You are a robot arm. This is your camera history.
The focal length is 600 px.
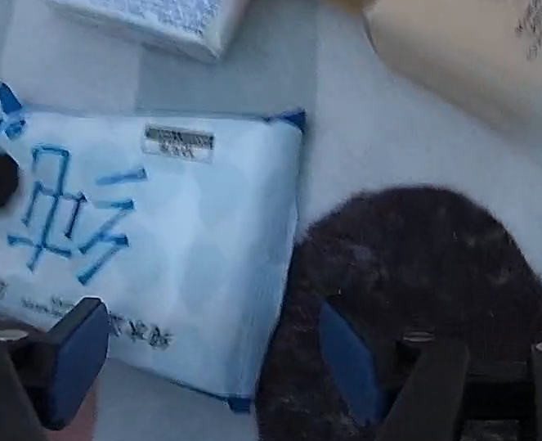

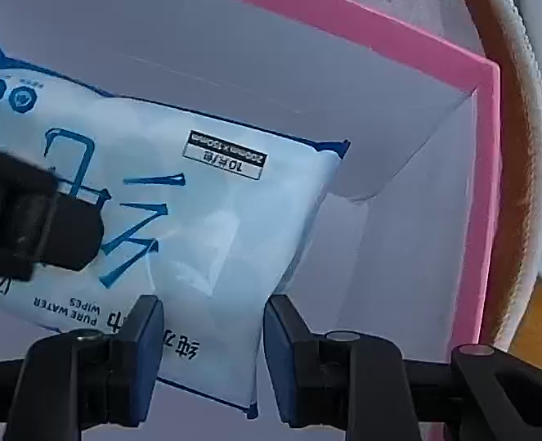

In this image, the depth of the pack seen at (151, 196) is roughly 146 mm.
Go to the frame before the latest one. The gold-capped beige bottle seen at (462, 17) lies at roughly 134 mm from the camera.
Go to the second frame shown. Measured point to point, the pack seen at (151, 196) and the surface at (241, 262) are 27 mm apart.
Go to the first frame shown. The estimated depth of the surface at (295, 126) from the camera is 174 mm.
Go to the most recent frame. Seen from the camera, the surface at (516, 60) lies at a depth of 204 mm.
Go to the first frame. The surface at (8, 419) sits 68 mm from the camera.
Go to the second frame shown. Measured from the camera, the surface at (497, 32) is 204 mm away.
